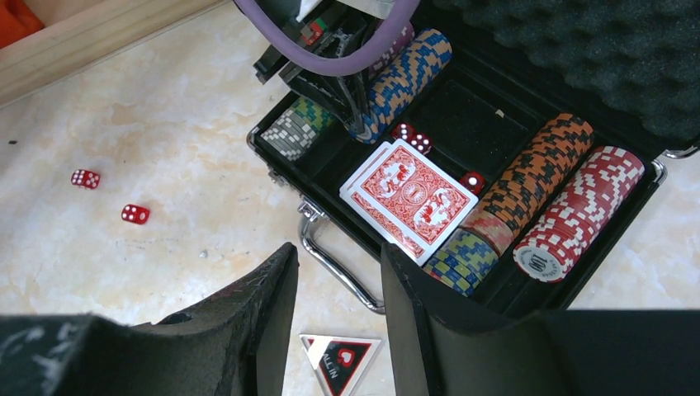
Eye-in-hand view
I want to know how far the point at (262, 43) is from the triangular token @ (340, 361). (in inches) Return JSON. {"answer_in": 13.7}
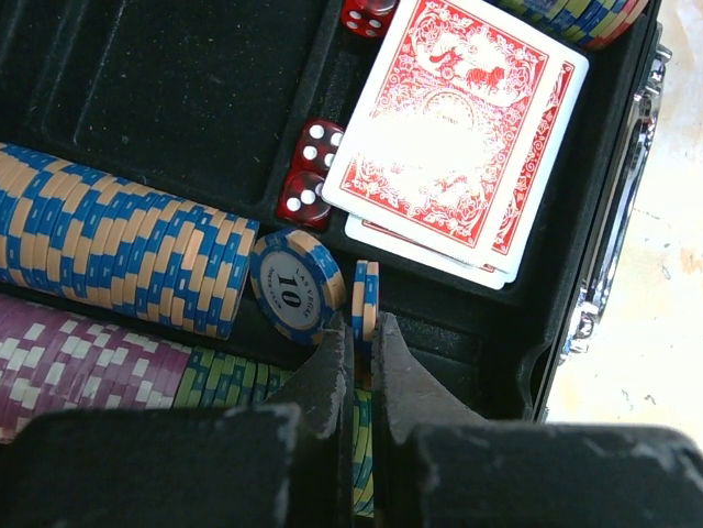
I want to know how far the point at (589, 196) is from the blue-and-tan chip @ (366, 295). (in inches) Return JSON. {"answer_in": 3.6}
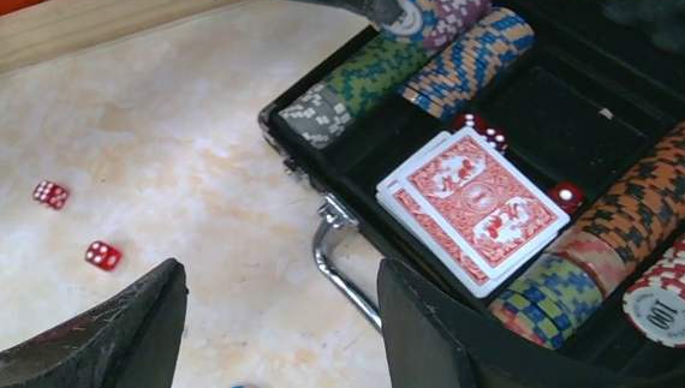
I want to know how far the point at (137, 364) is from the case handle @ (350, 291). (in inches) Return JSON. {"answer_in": 9.5}
